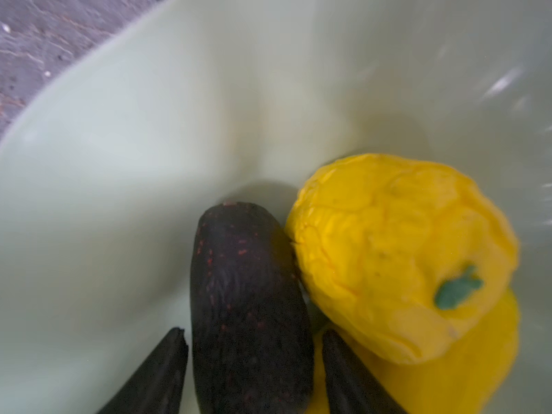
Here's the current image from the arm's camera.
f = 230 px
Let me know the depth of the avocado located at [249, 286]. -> 0.080 m.
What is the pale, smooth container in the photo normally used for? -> It is normally used for holding food such as fruit.
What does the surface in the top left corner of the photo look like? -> It is a purplish-grey surface with lighter marks and specks.
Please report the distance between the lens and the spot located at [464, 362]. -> 0.085 m.
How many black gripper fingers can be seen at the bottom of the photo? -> Two black gripper fingers can be seen.
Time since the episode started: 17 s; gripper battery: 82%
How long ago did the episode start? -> The episode started 17 s ago.
